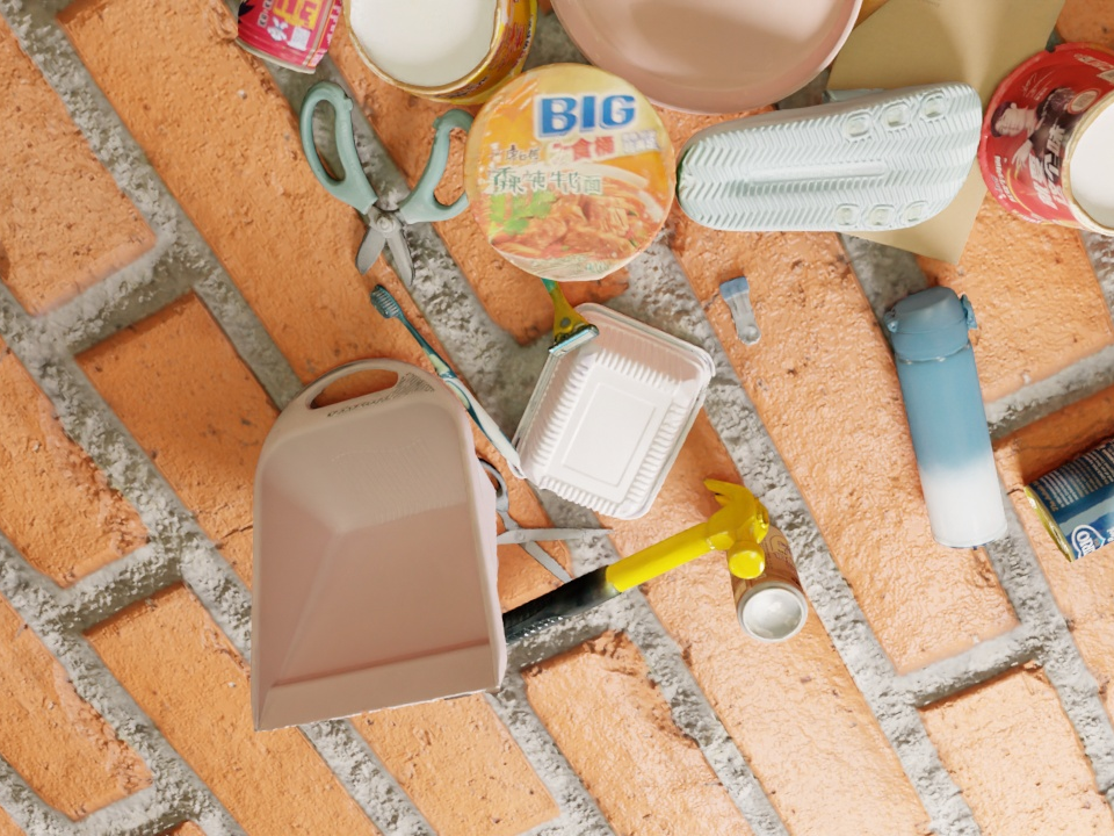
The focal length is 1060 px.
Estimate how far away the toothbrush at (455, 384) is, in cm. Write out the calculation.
Edges: (372, 291), (524, 476)
Actual size parallel to the image plane: about 20.1 cm
Size in pixels = sqrt((524 - 372)^2 + (476 - 291)^2) = 239 px
Depth = focal length * actual size / size in pixels = 1060 * 20.1 / 239 = 89.1 cm
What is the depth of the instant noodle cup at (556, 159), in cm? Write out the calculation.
Edges: (566, 62), (566, 282)
Actual size parallel to the image plane: about 16.4 cm
Size in pixels = 282 - 62 = 220 px
Depth = focal length * actual size / size in pixels = 1060 * 16.4 / 220 = 79.0 cm
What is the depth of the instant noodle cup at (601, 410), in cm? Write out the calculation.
Edges: (647, 324), (571, 502)
Actual size parallel to the image plane: about 16.3 cm
Size in pixels = sqrt((647 - 571)^2 + (502 - 324)^2) = 194 px
Depth = focal length * actual size / size in pixels = 1060 * 16.3 / 194 = 89.1 cm
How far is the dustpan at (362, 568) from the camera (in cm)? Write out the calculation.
Edges: (378, 359), (378, 710)
Actual size parallel to the image plane: about 28.1 cm
Size in pixels = 710 - 359 = 351 px
Depth = focal length * actual size / size in pixels = 1060 * 28.1 / 351 = 84.9 cm
